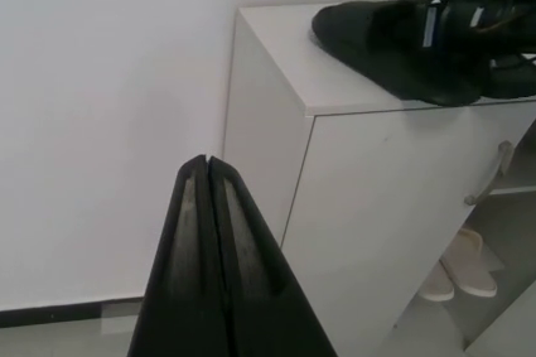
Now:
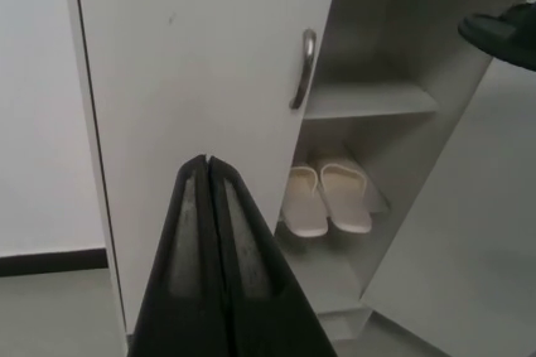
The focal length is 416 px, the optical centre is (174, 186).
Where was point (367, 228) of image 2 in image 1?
[493, 292]
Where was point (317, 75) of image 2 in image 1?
hidden
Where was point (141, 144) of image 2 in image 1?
[323, 239]
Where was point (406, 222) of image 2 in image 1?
[532, 286]
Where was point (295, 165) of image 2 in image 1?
hidden
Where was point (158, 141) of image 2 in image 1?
[338, 237]
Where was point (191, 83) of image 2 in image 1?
[386, 190]
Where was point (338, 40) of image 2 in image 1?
hidden
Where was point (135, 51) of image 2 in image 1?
[348, 168]
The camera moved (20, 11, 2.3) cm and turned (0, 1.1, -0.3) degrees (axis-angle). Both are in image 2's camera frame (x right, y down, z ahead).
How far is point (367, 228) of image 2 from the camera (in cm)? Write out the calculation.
In image 1: (493, 292)
Lens distortion: small
Corrected for the turn = (493, 292) rotated by (0, -1.1, 0.3) degrees = (480, 292)
Parallax in x = 480 - 367 = 113 px
Pixels from centre = 480 - 174 = 306 px
Depth = (focal length · move right - pixels from centre · move ahead) / parallax = (416 · 20 - 306 · 2.3) / 113 = (8320 - 703.8) / 113 = 7616.2 / 113 = 67.4 cm
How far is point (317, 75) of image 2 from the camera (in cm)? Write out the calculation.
In image 1: hidden, so can't triangulate
Depth by eye ≈ 64.9 cm
